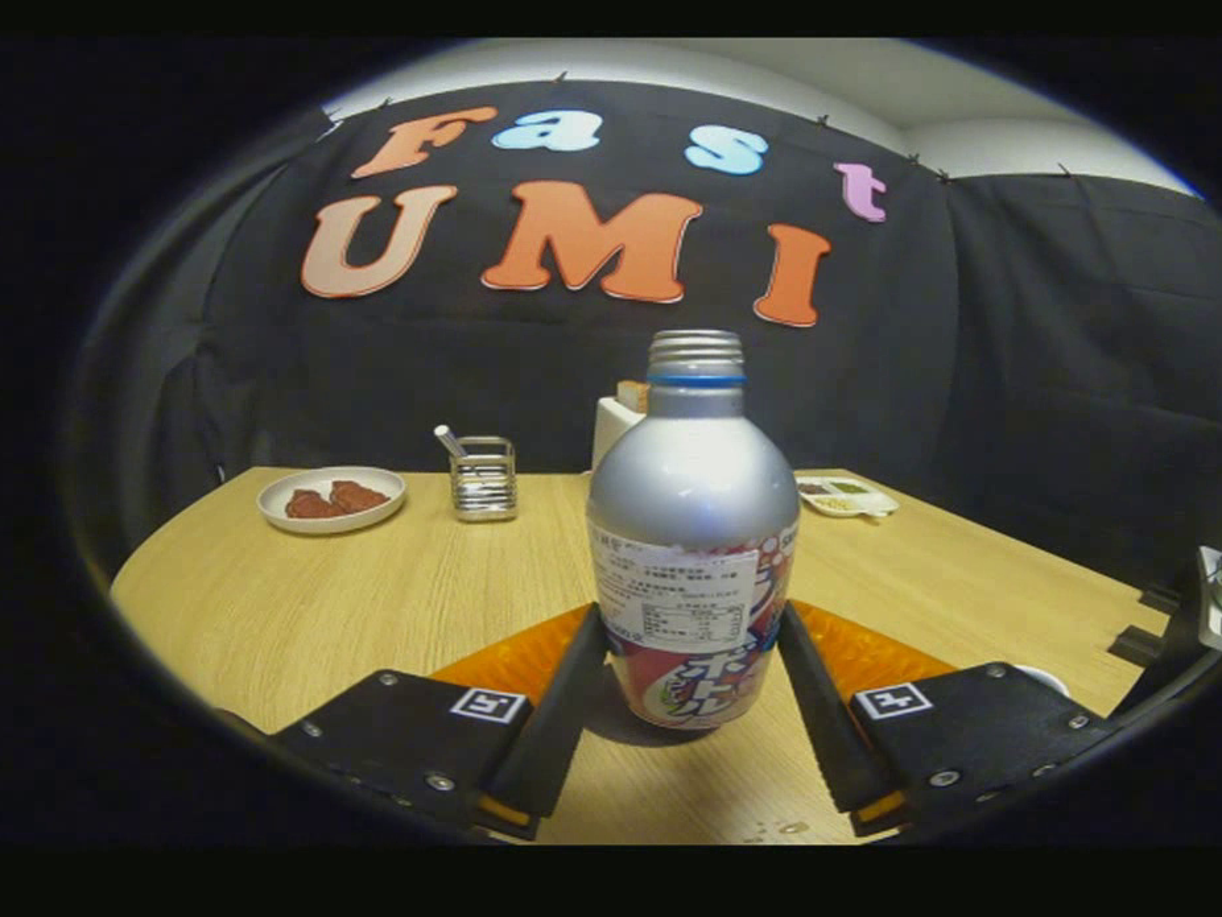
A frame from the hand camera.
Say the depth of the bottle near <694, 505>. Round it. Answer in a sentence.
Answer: It's 10 centimeters away.
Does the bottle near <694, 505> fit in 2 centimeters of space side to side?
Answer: No
